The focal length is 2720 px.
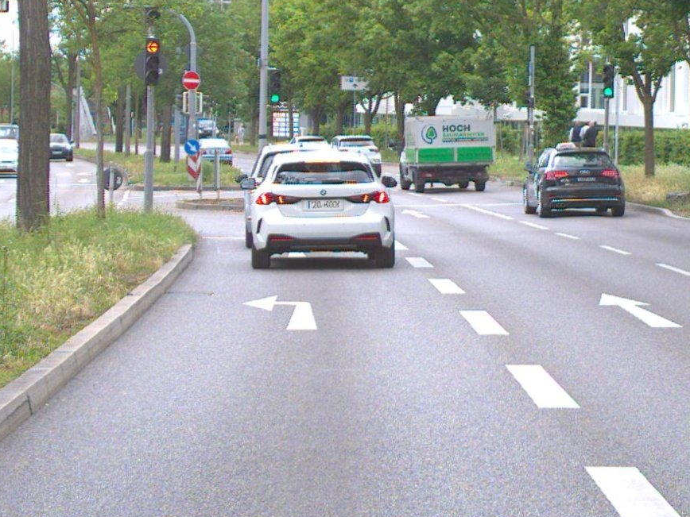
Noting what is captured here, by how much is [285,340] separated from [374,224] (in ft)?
38.6

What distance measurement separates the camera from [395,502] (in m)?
11.8

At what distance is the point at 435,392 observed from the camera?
17.3m

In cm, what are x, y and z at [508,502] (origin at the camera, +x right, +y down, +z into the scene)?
(72, 106, 1195)

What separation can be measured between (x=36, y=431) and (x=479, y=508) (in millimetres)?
3664

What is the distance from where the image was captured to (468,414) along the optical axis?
16.0 m

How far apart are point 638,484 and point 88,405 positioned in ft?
15.5

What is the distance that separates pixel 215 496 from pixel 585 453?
8.14 ft

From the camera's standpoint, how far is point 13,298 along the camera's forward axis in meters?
21.9

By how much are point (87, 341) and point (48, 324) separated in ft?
1.25

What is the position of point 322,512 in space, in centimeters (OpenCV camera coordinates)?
(-10, 106, 1150)

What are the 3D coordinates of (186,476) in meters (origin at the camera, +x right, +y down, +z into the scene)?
(-0.74, 1.02, 12.85)

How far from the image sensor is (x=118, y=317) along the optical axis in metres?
23.2

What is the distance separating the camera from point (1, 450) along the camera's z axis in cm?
1349

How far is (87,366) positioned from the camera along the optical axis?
17.5 metres

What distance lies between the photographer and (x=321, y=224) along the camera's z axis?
33499 millimetres

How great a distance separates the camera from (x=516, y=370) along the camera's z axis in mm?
18993
